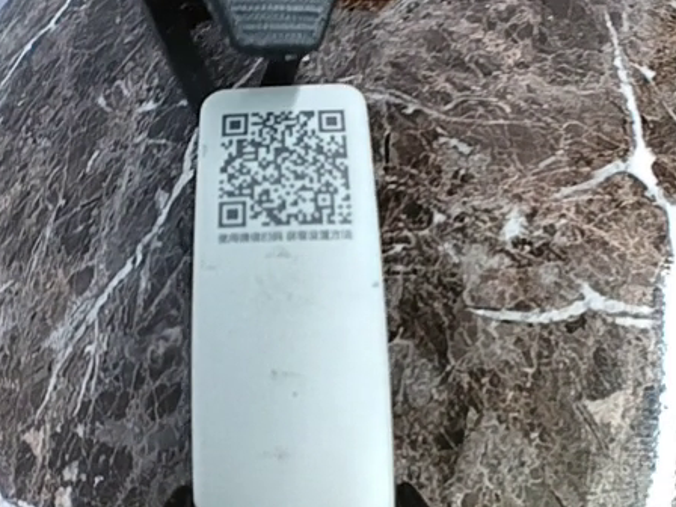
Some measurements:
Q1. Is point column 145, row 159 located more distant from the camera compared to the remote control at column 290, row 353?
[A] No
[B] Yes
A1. [B]

